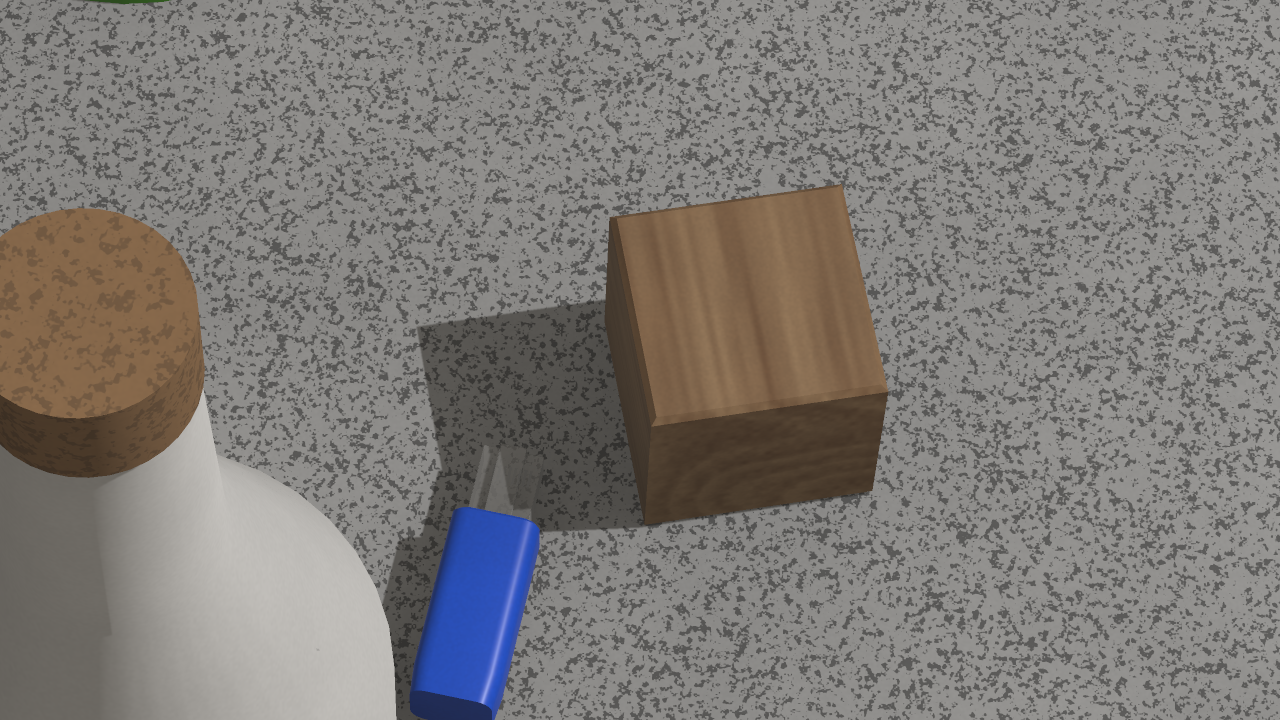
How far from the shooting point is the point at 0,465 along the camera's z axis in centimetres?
64.9

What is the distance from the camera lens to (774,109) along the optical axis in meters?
0.994

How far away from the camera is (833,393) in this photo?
3.005ft

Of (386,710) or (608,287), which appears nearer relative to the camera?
(386,710)

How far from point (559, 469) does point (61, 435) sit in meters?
0.334

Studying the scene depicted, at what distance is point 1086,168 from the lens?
990 millimetres

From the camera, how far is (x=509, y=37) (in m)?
1.000

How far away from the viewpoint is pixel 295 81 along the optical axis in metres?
0.994

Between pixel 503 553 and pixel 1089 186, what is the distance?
0.146 m

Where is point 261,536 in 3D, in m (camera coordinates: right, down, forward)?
(-0.053, 0.025, 0.698)

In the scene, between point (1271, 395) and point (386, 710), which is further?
point (1271, 395)

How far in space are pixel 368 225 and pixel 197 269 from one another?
0.035m

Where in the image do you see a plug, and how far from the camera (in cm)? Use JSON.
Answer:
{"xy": [480, 592], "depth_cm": 92.8}

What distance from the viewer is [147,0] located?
100.0 centimetres

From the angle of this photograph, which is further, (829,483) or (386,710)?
(829,483)

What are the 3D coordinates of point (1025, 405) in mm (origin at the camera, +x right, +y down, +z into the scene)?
(75, 9, 965)

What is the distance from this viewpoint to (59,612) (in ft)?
2.218

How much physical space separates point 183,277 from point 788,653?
1.070 feet
